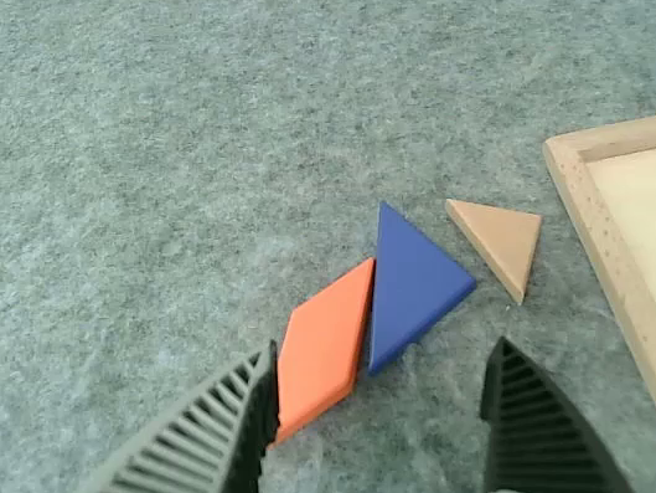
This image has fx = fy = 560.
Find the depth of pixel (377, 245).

Approx. 20.9 cm

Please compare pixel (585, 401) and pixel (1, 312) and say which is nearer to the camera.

Pixel (585, 401)

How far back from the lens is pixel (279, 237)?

Approx. 21.8 cm

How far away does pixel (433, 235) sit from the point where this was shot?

Approx. 20.7 cm

